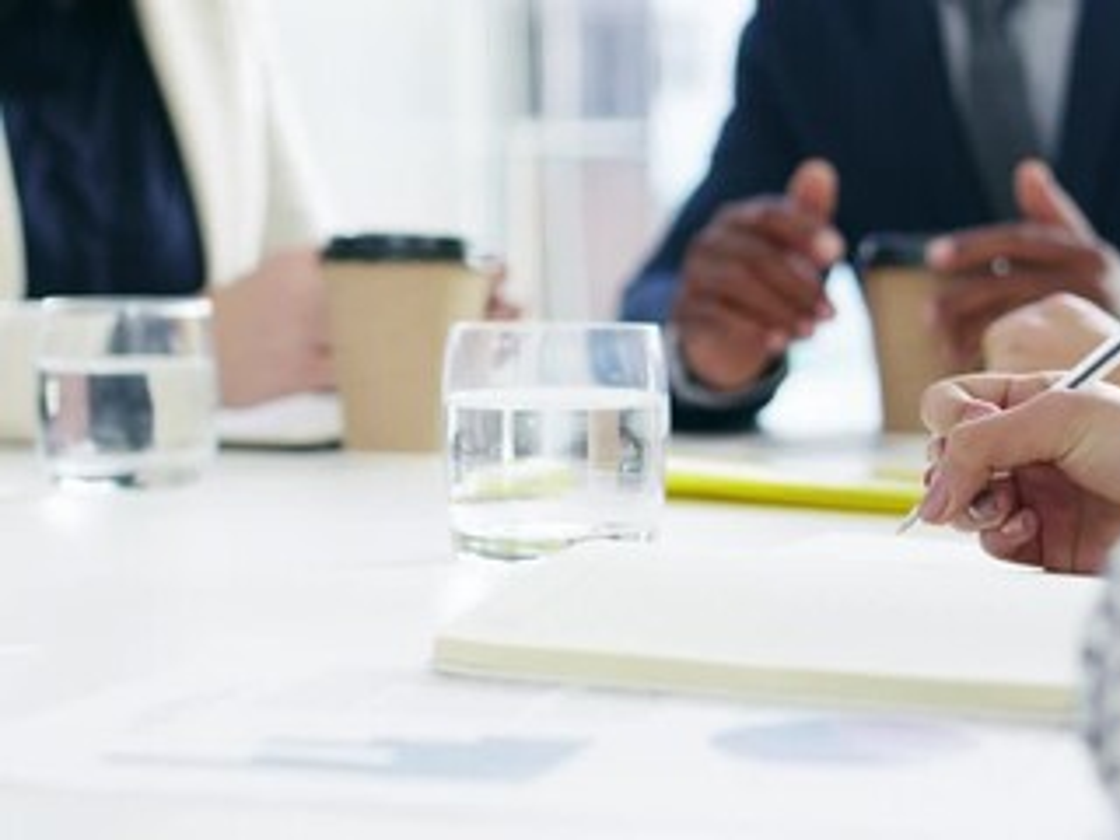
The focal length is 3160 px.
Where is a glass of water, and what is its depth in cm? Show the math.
Position in the image: (554, 435)
Edges: (495, 558), (607, 323)
Size in the image = √((607 - 495)² + (558 - 323)²) = 260 px
Real size ≈ 9.6 cm
Depth = focal length × real size / size in the image = 3160 × 9.6 / 260 = 116.7 cm
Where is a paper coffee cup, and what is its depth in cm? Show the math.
Position in the image: (397, 334)
Edges: (383, 449), (407, 236)
Size in the image = √((407 - 383)² + (449 - 236)²) = 214 px
Real size ≈ 10.5 cm
Depth = focal length × real size / size in the image = 3160 × 10.5 / 214 = 155.0 cm
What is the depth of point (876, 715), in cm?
88.8
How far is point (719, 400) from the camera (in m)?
1.86
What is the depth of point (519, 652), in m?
0.93
